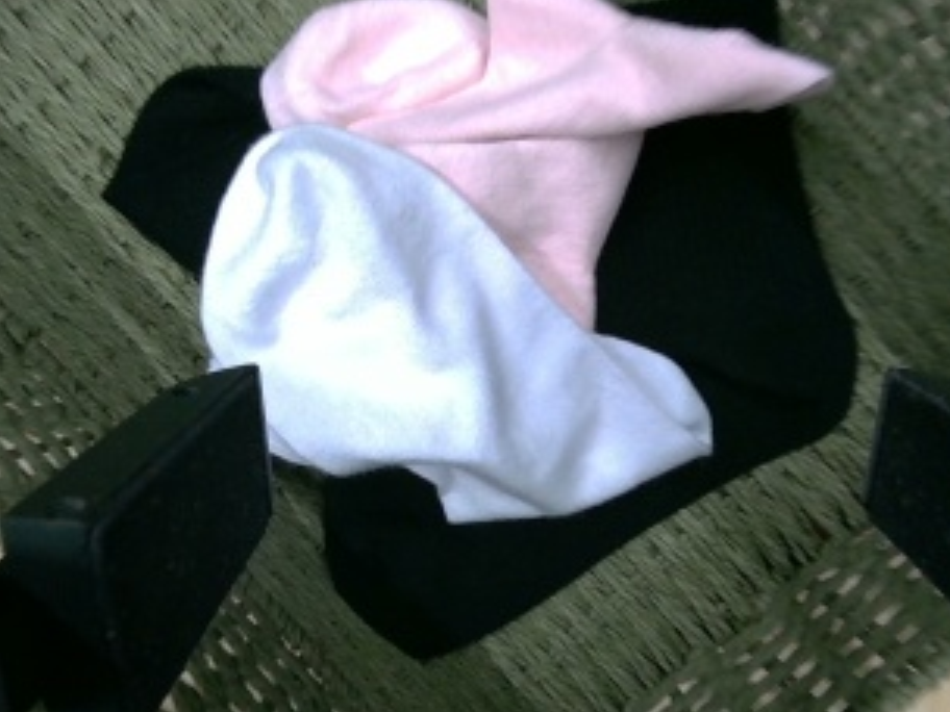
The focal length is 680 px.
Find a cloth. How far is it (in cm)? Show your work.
Pixel: (432, 373)
Edge pixels: (222, 207), (596, 505)
Size in pixels = sqrt((596 - 222)^2 + (505 - 207)^2) = 478 px
True size: about 13.2 cm
Distance from the camera = focal length * true size / size in pixels = 680 * 13.2 / 478 = 18.8 cm
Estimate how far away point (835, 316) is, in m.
0.21
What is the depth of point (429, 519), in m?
0.21
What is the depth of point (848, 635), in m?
0.18
